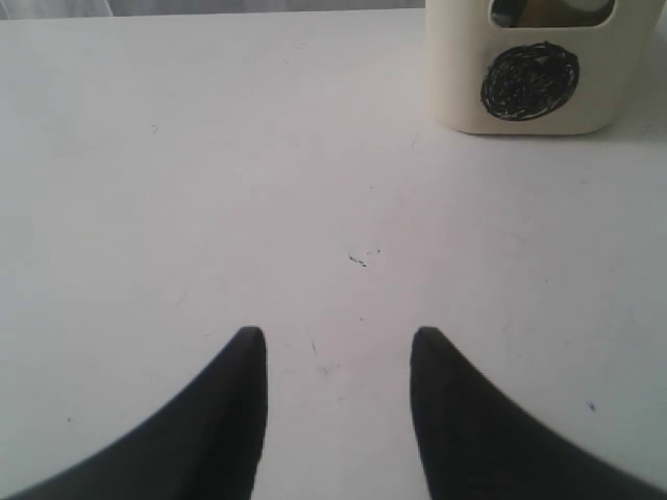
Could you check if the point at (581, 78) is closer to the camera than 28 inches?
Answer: yes
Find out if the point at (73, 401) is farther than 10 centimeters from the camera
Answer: yes
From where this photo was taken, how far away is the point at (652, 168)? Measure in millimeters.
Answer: 375 millimeters
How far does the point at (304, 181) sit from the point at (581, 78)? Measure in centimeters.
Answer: 21.1 centimeters
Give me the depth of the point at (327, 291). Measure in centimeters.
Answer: 30.5 centimeters
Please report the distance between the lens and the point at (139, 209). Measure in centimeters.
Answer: 37.6 centimeters
